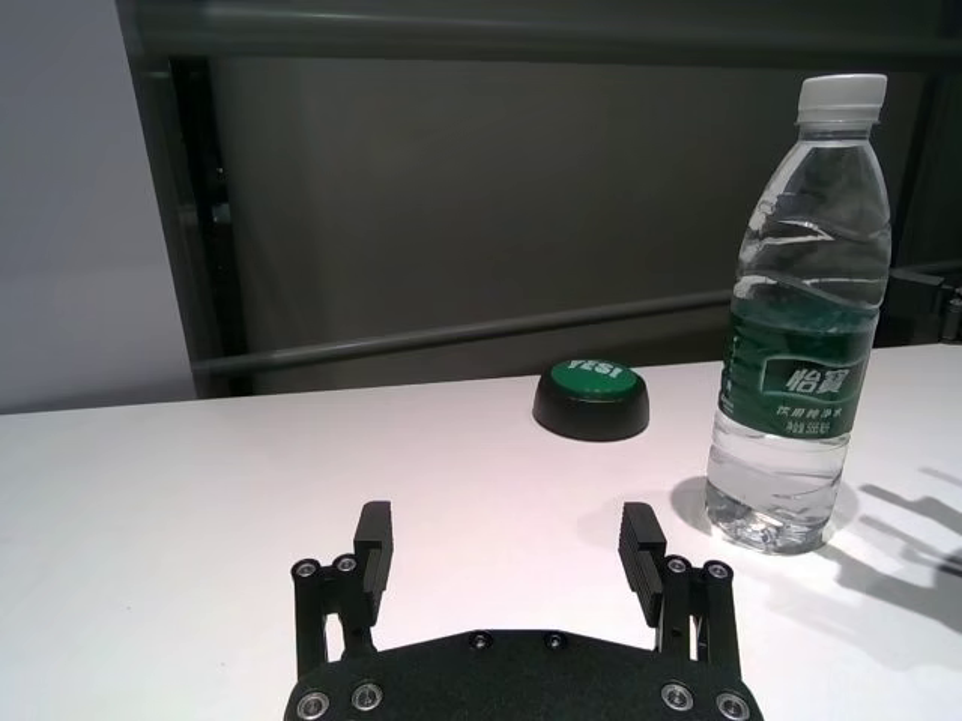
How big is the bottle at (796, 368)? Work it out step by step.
True size ≈ 22.2 cm
Edges: (767, 552), (843, 75)
Apparent size = √((843 - 767)² + (552 - 75)²) = 483 px
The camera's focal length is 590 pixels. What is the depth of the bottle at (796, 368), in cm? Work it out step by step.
Depth = focal length · true size / apparent size = 590 · 22.2 / 483 = 27.1 cm
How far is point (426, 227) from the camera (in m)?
0.88
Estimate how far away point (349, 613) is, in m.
0.14
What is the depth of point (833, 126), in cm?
24.7
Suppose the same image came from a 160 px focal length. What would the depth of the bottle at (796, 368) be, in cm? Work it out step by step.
Depth = focal length · true size / apparent size = 160 · 22.2 / 483 = 7.4 cm
